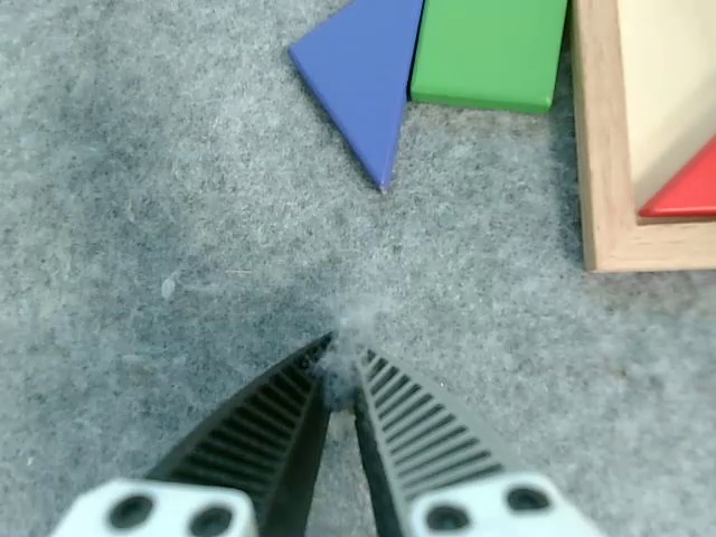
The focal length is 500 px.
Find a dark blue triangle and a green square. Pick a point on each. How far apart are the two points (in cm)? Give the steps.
Dark blue triangle: pixel (364, 78), depth ≈ 13.4 cm
Green square: pixel (489, 50), depth ≈ 12.8 cm
Gap in the image plane ≈ 3.2 cm
Depth gap = 13.4 - 12.8 = 0.6 cm
Total distance = √(gap in the image plane² + depth gap²) = √(3.2² + 0.6²) = 3.3 cm
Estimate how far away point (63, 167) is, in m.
0.157
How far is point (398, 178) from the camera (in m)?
0.137
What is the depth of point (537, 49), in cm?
12.6
